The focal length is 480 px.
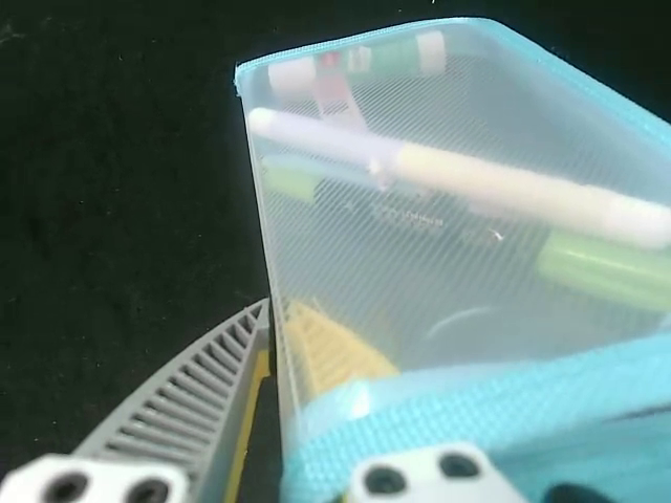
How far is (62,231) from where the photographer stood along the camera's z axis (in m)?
0.240

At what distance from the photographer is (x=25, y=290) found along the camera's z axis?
24.3cm

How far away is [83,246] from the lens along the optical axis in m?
0.240

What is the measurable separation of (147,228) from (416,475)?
198 mm

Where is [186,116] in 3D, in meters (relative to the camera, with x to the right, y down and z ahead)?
(-0.067, -0.063, 0.235)

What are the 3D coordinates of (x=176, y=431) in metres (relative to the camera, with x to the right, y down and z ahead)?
(-0.027, 0.034, 0.088)

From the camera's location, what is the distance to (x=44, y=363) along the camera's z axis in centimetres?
24.1

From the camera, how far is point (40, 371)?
24.0cm

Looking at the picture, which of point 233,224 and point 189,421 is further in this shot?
point 233,224

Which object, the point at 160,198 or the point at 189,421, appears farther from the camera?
the point at 160,198

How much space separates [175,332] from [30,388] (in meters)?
0.079

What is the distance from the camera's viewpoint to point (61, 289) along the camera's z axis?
0.241 metres

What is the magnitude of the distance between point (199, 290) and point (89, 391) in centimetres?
7.4

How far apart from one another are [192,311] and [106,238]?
0.057 m

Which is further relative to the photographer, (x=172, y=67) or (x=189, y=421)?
(x=172, y=67)

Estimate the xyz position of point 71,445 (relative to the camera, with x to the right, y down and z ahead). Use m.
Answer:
(-0.127, 0.101, 0.241)

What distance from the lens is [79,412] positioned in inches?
9.43

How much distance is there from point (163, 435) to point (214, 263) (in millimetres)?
156

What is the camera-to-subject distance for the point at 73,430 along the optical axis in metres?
0.241

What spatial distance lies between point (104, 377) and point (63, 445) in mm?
42

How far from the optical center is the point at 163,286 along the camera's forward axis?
239mm
